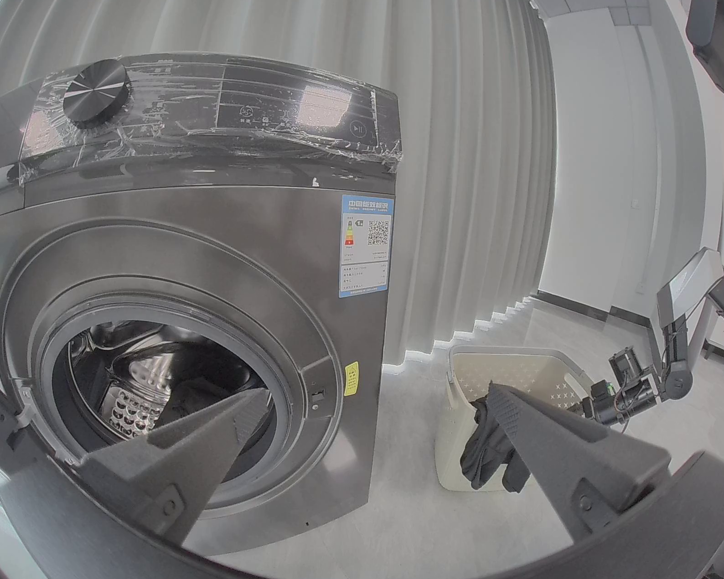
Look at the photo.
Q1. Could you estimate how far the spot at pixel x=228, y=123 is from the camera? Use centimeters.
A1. 14.8 cm

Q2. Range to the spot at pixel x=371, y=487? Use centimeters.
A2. 55.1 cm

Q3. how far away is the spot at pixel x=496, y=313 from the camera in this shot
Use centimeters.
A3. 166.7 cm

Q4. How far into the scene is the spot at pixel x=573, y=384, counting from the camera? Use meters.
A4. 0.492 m

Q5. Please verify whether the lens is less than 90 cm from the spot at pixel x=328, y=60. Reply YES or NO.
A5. YES

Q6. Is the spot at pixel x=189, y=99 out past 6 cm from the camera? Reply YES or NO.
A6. YES

